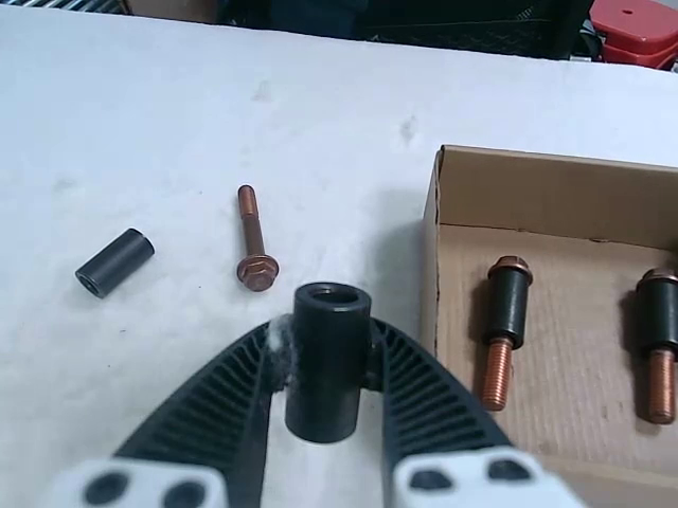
Q1. Length of the black sleeve located at 324,365? I need it in millimeters. Tell me briefly.
A1. Approximately 41 mm.

Q2. How far off is the black sleeve located at 324,365 from whoever took this picture? I need it in millimeters. Tell me briefly.
A2. Approximately 119 mm.

Q3. will need to grip the black sleeve located at 324,365, how wide is it
I need it in millimeters. Tell me briefly.
A3. Looks like 20 mm.

Q4. Give the depth of the loose sleeve located at 114,262 relative to the camera. I need it in millimeters. Tell me briefly.
A4. About 235 mm.

